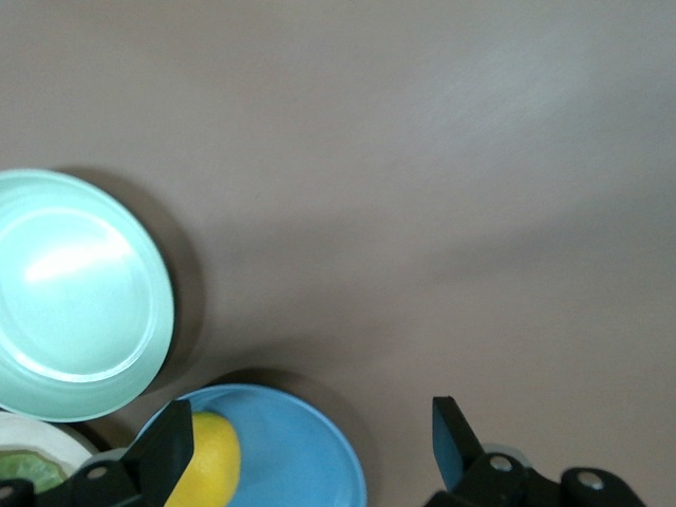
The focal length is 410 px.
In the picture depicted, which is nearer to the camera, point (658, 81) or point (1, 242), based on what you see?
point (658, 81)

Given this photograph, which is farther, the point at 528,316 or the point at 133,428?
the point at 133,428

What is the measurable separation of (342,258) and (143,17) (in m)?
0.223

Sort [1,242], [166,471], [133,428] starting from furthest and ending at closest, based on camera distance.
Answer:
[133,428] > [1,242] > [166,471]

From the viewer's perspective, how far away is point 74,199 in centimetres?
28.6

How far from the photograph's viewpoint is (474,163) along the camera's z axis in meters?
0.294

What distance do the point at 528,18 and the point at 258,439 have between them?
371mm

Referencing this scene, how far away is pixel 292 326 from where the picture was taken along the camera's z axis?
1.061 feet

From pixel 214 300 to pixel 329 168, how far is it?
0.136 m

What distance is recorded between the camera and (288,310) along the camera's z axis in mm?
321

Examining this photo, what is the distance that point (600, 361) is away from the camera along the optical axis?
31.7 centimetres

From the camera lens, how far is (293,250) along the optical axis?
31.2 cm

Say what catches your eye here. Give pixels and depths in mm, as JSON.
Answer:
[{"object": "blue plate", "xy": [307, 453], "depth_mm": 329}, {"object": "lemon", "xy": [206, 461], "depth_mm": 294}]

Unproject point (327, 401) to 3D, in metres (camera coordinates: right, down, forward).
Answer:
(-0.010, 0.120, 0.334)

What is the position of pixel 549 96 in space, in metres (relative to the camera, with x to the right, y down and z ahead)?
(0.146, -0.111, 0.283)

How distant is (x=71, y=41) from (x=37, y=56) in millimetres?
28

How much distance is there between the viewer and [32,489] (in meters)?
0.101

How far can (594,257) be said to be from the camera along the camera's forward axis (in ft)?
0.992
